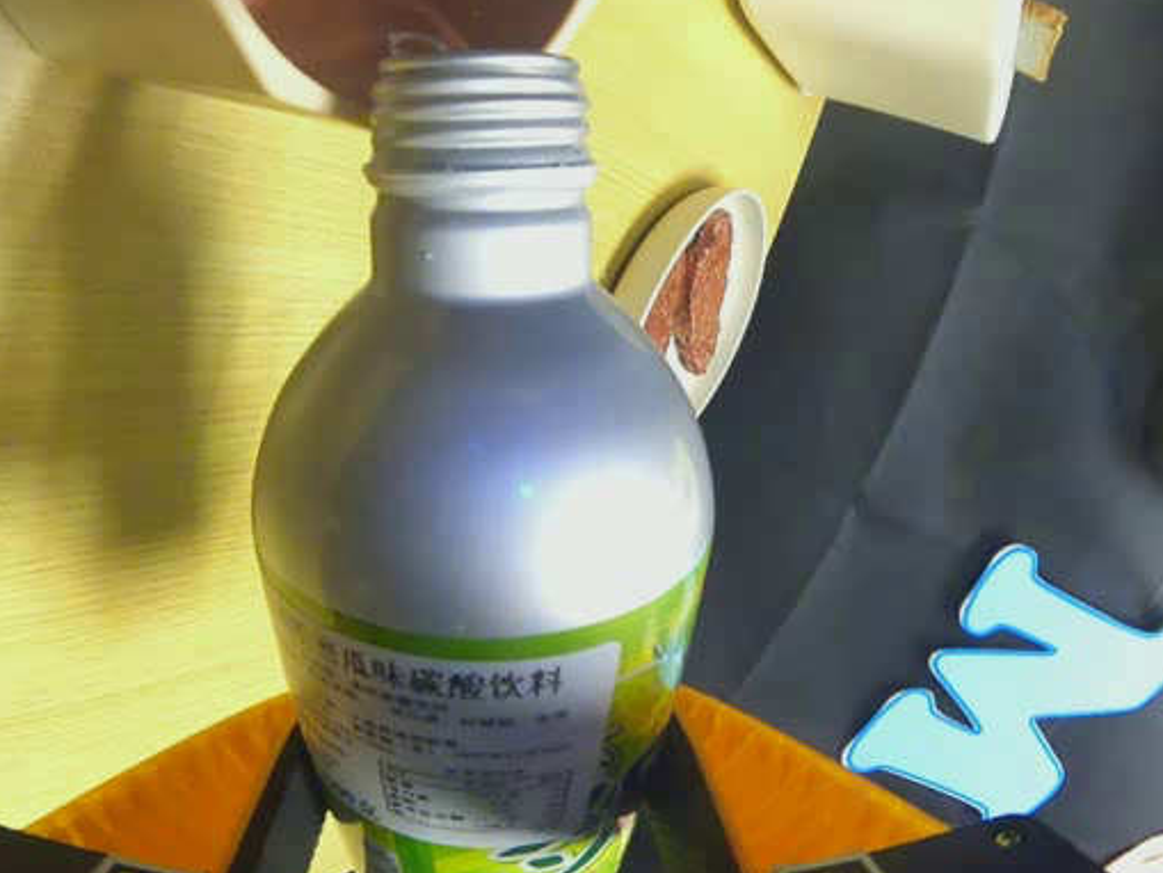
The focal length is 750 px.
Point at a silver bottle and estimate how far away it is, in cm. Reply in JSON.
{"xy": [483, 469], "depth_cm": 7.9}
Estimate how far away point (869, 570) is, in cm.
63.5
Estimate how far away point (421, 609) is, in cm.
8.1
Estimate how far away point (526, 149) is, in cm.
8.1
